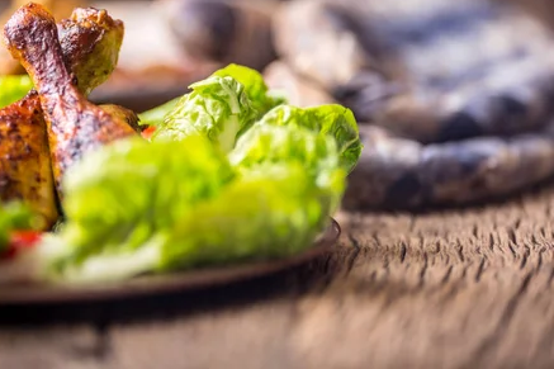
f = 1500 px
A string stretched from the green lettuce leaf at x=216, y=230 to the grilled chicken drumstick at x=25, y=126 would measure eleven centimetres.
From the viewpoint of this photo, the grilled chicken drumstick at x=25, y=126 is sixty-four centimetres away.
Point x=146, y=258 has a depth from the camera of fifty-six centimetres.
